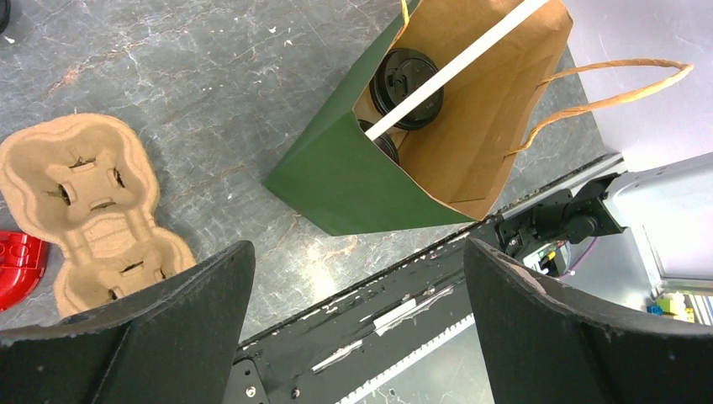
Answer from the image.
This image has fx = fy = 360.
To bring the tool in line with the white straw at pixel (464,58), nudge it right.
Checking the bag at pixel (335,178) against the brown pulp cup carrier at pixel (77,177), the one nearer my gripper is the bag.
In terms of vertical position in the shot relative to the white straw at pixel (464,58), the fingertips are further down.
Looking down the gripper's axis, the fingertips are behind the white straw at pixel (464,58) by 0.21 m.
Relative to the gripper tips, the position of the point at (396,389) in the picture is lower.
